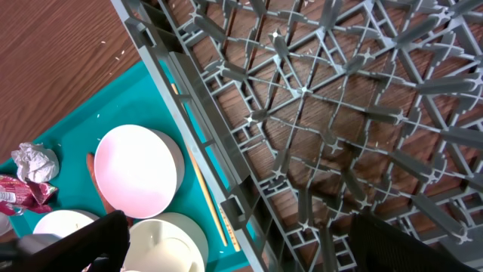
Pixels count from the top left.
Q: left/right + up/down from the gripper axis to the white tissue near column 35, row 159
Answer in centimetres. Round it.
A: You'd move 30 cm left and 11 cm down.
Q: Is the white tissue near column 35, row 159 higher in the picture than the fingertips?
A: Yes.
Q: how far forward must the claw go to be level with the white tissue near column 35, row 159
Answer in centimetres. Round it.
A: 24 cm forward.
